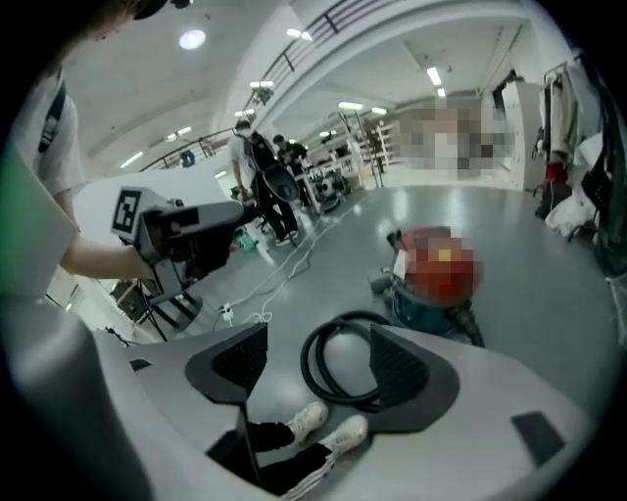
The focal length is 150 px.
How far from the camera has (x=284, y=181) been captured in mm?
1640

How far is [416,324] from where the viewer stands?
498 millimetres

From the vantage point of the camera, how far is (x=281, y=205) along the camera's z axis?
6.415 feet

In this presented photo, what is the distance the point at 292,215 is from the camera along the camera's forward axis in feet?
6.80

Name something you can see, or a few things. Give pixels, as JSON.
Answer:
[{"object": "hose coil", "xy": [337, 378]}, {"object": "vacuum cleaner", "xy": [435, 274]}]

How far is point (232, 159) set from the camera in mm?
1467

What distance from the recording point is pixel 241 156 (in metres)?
1.42

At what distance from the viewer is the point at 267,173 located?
149.7 centimetres

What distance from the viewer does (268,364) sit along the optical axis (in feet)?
2.43
